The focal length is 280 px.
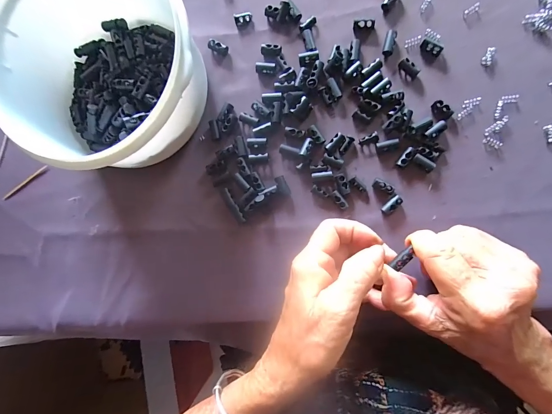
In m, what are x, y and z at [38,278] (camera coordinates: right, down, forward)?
(-0.248, 0.075, 0.290)

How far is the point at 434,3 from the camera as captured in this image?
0.238 m

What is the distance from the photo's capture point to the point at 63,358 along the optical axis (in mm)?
685

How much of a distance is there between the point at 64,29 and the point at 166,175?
16.1 cm

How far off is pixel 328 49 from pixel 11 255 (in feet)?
1.238

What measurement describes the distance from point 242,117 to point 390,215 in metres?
0.157

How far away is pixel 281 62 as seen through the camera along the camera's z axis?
0.250 meters

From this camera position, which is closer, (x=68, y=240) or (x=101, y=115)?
(x=101, y=115)

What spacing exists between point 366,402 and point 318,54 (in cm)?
30.5

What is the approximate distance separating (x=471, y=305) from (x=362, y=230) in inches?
3.20

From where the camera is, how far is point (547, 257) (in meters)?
0.225

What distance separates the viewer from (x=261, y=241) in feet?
0.840

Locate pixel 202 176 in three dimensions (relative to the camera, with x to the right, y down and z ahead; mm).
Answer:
(-70, -28, 261)

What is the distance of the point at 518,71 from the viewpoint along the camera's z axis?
228 mm

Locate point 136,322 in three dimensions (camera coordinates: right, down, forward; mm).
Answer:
(-135, 112, 269)

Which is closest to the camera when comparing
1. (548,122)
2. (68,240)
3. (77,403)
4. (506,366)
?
(506,366)

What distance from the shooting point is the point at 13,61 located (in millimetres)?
224

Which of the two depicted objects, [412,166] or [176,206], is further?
[176,206]

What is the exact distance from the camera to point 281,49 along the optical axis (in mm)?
255

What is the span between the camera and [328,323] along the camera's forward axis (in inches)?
6.74

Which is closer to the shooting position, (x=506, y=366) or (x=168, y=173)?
(x=506, y=366)

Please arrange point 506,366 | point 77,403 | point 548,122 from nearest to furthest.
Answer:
point 506,366 < point 548,122 < point 77,403

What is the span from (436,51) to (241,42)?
172 mm
